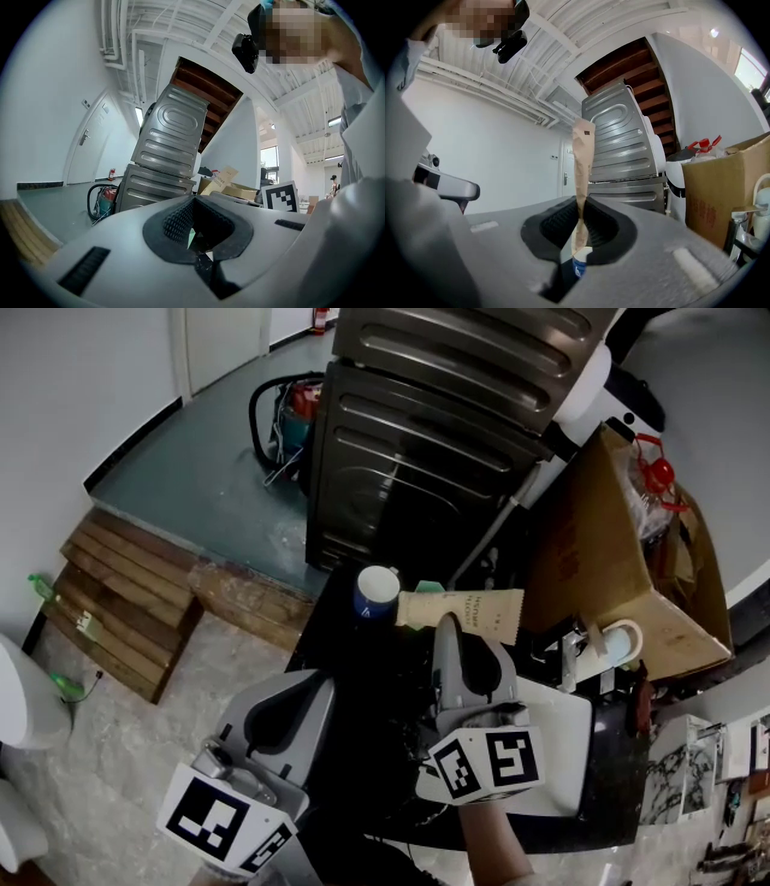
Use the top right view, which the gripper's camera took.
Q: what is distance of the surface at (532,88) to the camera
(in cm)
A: It's about 150.7 centimeters away.
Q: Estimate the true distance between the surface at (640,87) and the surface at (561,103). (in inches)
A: About 57.4 inches, straight-line.
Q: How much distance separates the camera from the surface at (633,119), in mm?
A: About 523 millimeters.
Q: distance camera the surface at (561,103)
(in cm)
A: The surface at (561,103) sits about 169.4 centimeters away.
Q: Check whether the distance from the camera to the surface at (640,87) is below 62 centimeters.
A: no
